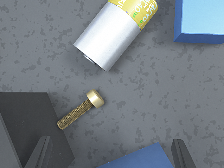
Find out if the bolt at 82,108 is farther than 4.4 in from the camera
yes

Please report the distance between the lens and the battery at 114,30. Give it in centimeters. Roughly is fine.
14

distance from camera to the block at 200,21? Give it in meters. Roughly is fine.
0.15

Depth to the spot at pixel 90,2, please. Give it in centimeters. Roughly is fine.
18

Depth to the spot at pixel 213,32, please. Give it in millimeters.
145

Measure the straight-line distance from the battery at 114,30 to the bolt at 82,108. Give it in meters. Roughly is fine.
0.07

